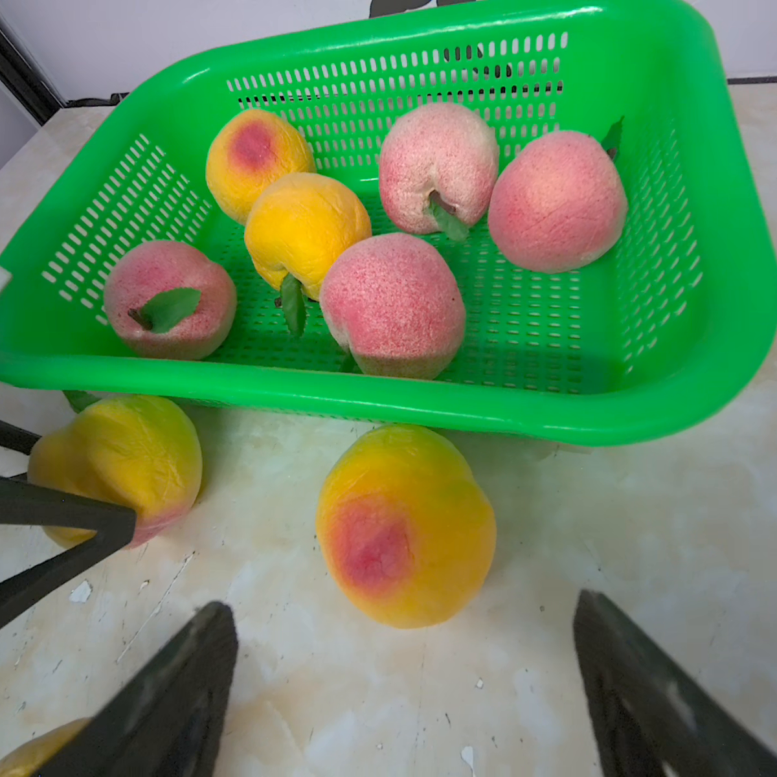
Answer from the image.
The lateral and vertical move bringing the gripper in line with the basket at (402, 409) is 0cm left and 1cm up.
The forward offset of the basket at (402, 409) from the gripper's fingertips along the tool axis is 7cm.
